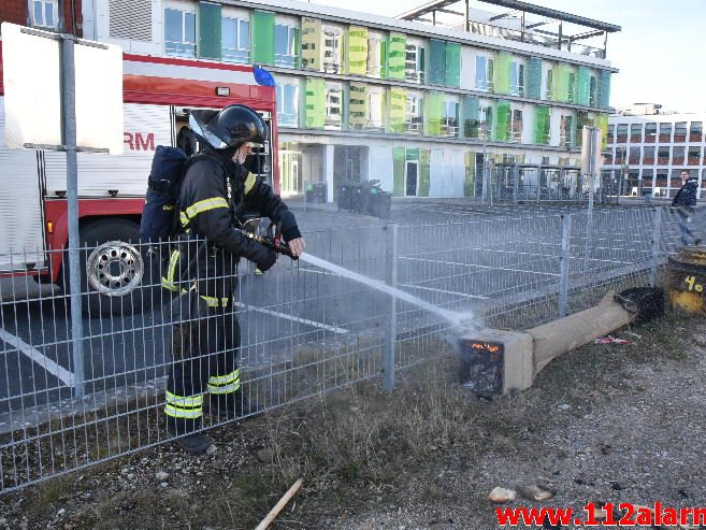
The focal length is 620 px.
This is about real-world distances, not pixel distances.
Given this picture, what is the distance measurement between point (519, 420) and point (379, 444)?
1.01m

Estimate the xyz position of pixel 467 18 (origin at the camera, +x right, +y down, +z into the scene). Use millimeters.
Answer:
(7708, -16492, 41081)

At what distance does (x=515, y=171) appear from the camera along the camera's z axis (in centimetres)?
3373

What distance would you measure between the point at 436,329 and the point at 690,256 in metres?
4.01

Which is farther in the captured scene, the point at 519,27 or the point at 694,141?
the point at 694,141

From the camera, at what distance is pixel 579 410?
4208mm

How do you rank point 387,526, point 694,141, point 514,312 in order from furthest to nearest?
point 694,141 → point 514,312 → point 387,526

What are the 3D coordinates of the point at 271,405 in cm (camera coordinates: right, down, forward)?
(-55, 95, 417)

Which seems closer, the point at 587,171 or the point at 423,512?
the point at 423,512

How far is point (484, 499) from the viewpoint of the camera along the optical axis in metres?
3.11

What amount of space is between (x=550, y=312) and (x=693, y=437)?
8.20ft

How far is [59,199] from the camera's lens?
262 inches

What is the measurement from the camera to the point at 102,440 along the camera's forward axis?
368 cm

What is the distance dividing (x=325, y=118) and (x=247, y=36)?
593 cm

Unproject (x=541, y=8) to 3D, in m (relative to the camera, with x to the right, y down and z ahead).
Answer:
(13.08, -17.86, 42.49)

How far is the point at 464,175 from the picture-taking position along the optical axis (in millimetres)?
40652

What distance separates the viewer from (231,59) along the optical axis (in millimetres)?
31403

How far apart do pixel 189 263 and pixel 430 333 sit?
2195 mm

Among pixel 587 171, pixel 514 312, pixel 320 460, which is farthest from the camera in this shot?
pixel 587 171

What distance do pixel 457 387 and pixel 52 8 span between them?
19234 mm

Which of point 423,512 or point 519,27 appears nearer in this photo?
point 423,512

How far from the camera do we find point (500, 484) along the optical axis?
3.24 meters

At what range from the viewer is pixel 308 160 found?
35835 mm
